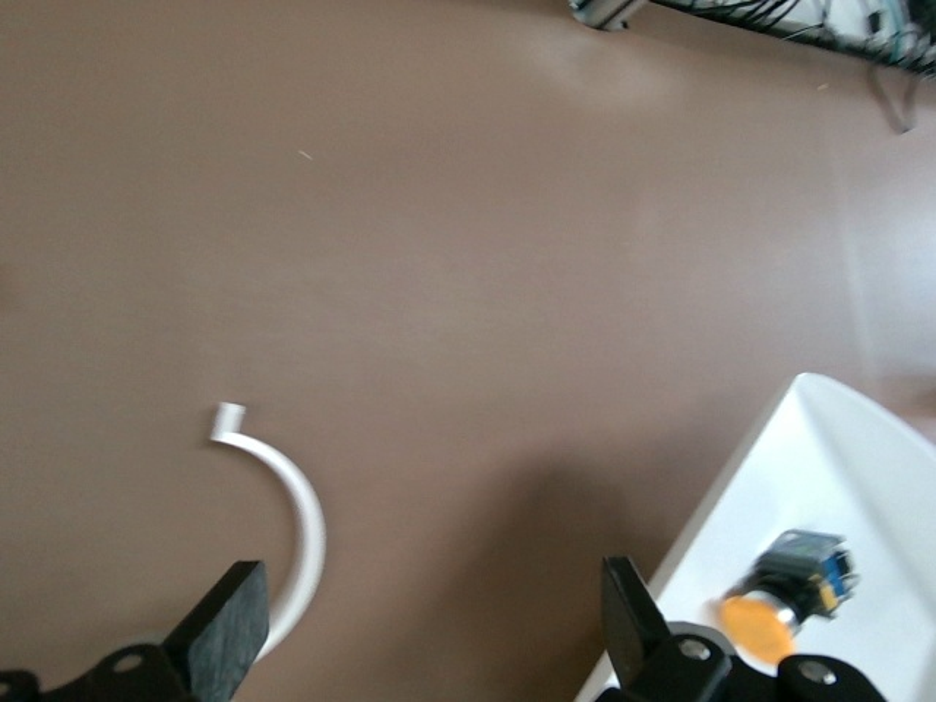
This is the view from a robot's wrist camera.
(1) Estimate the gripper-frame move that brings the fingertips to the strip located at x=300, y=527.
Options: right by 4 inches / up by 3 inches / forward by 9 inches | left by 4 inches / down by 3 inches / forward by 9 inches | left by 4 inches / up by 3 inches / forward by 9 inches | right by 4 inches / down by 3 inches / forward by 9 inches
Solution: left by 4 inches / down by 3 inches / forward by 9 inches
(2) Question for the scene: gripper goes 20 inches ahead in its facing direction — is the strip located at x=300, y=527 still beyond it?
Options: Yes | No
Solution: No
